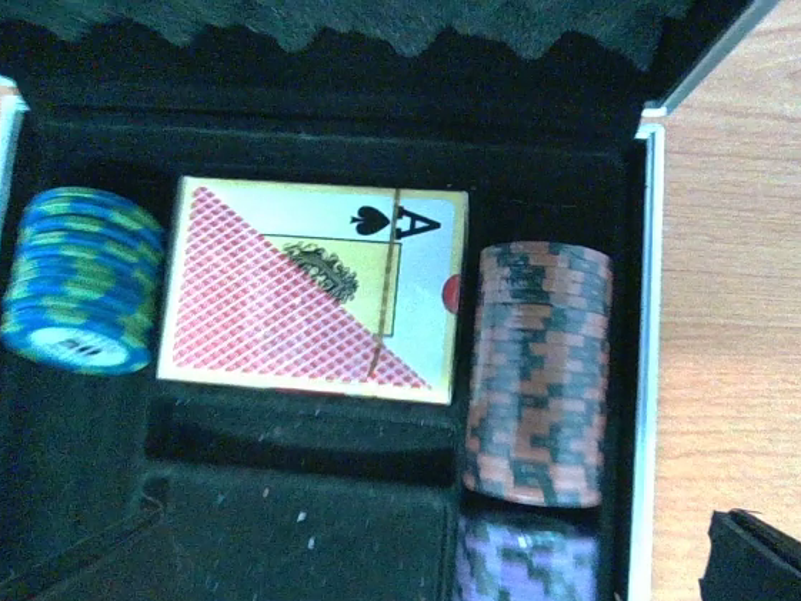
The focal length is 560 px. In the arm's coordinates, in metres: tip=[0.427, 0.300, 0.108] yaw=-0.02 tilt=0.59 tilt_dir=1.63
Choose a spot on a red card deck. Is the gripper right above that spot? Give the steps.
Red card deck: at (314, 286)
Where the gripper would land: (455, 489)
Error right in the picture ≈ -0.042 m
Error up in the picture ≈ 0.060 m
Picture right, in the arm's axes = (cos(yaw), sin(yaw)) = (cos(-0.02), sin(-0.02)) = (1.000, -0.020)
Picture up, in the arm's axes = (-sin(yaw), cos(yaw)) = (0.020, 1.000)
Move = error right * picture right + error up * picture up = -0.042 * (1.000, -0.020) + 0.060 * (0.020, 1.000) = (-0.041, 0.061) m
Target = tip + move = (0.427, 0.300) + (-0.041, 0.061) = (0.386, 0.361) m
Distance to move = sqrt((-0.041)^2 + 0.061^2) = 0.073 m
Lined up (within 0.02 m)? 0.073 >= 0.02, so no
